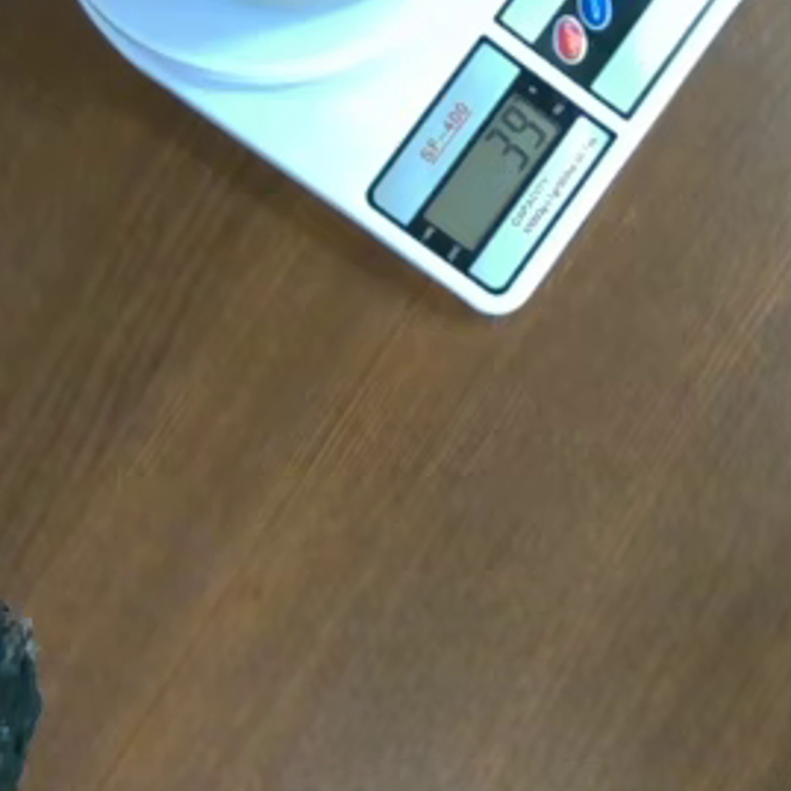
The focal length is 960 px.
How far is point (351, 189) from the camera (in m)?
0.310
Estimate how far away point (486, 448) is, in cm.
32.6
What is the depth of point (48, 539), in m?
0.322
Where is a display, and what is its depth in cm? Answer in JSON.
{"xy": [516, 139], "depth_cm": 31.6}
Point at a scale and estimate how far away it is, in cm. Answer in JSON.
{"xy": [451, 98], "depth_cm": 31.3}
